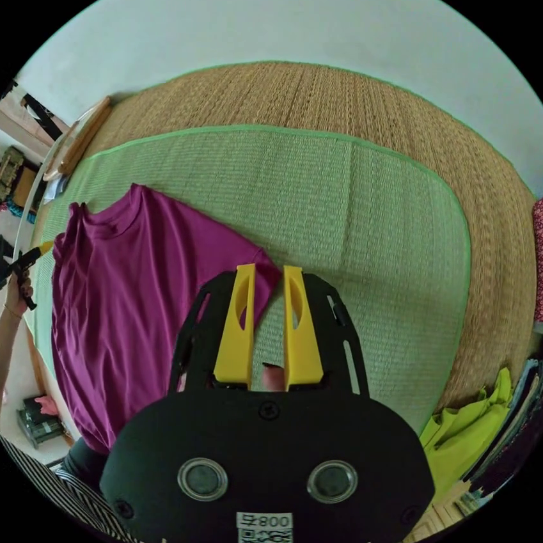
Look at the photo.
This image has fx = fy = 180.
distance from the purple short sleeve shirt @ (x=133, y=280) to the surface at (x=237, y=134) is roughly 33.3 centimeters
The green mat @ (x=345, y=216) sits 24.4 centimeters from the camera.
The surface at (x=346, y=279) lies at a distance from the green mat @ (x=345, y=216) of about 9.1 centimeters.
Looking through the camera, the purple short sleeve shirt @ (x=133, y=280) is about 26.3 centimeters away.
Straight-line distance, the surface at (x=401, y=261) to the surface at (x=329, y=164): 18.9 centimeters.
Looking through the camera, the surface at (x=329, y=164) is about 25.6 centimeters away.
